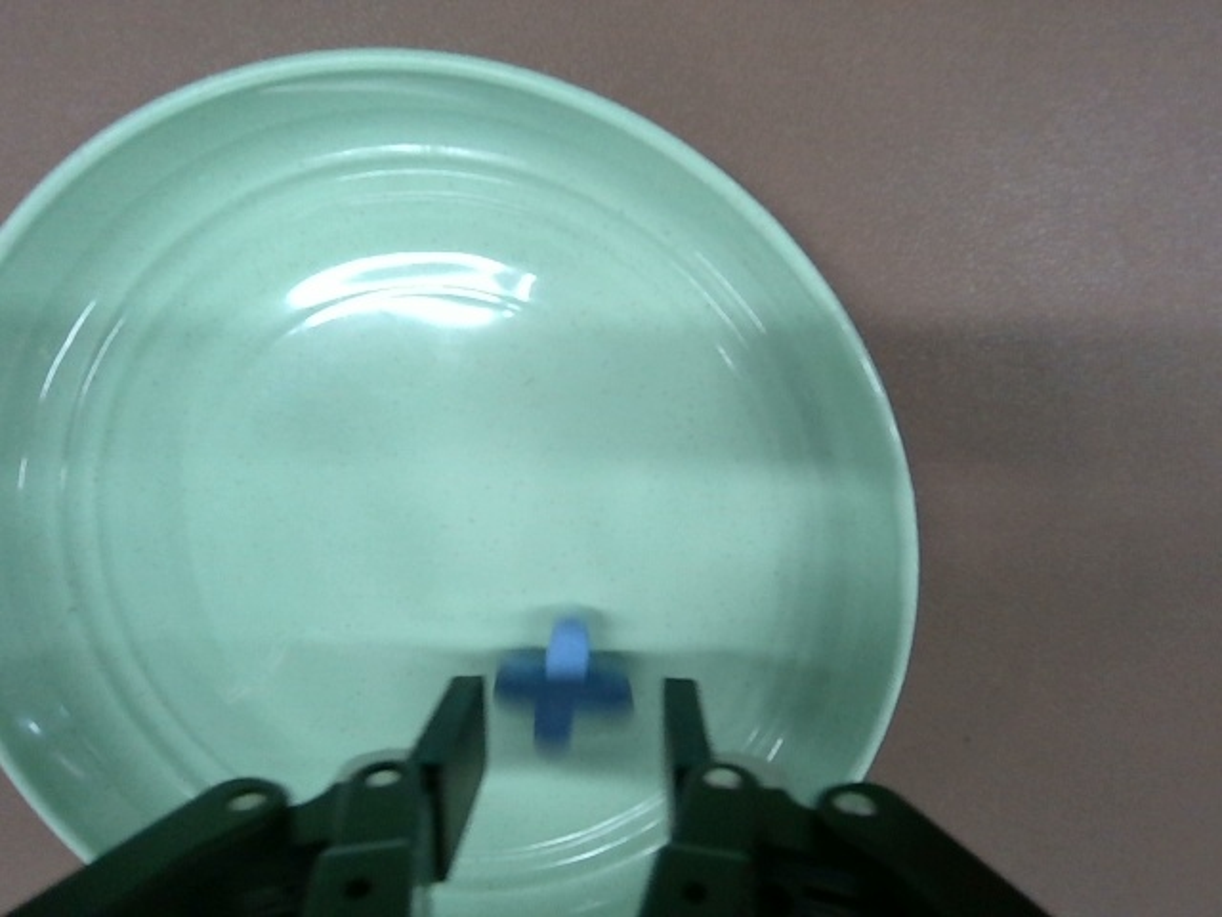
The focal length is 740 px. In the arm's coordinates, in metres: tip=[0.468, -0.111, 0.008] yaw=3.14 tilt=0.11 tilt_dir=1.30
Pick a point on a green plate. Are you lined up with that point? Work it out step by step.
Green plate: pixel (405, 358)
Where the gripper would land: (571, 740)
Error right in the picture: about -0.034 m
Error up in the picture: about 0.085 m
Picture right, in the arm's axes = (cos(yaw), sin(yaw)) = (cos(3.14), sin(3.14)) = (-1.000, 0.002)
Picture up, in the arm's axes = (-sin(yaw), cos(yaw)) = (-0.002, -1.000)
Move = error right * picture right + error up * picture up = -0.034 * (-1.000, 0.002) + 0.085 * (-0.002, -1.000) = (0.034, -0.085) m
Target = tip + move = (0.468, -0.111) + (0.034, -0.085) = (0.502, -0.196) m
Distance to move = sqrt(0.034^2 + (-0.085)^2) = 0.092 m
Lined up (within 0.02 m)? 0.092 >= 0.02, so no
